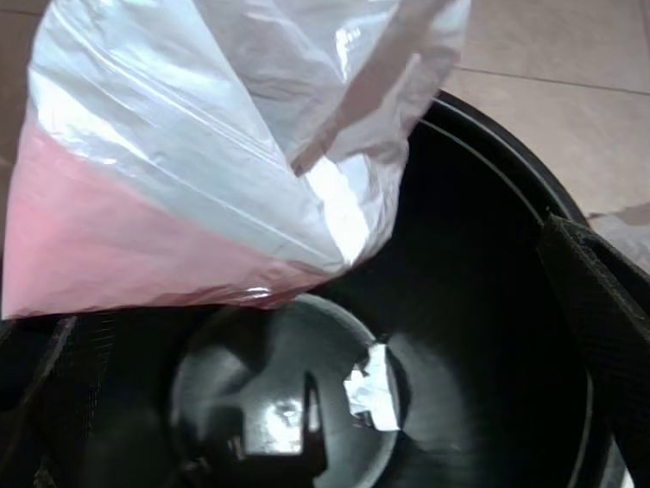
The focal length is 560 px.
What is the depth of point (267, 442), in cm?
44.1
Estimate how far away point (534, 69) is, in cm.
57.9
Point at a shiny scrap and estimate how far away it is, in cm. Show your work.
Location: (373, 388)
Endpoints: (346, 393), (390, 386)
Span in pixels = √((390 − 346)² + (393 − 386)²) = 45 px
Physical span ≈ 3.7 cm
Distance = focal length × physical span ÷ span in pixels = 560 × 3.7 ÷ 45 = 46.0 cm
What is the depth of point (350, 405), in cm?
45.6
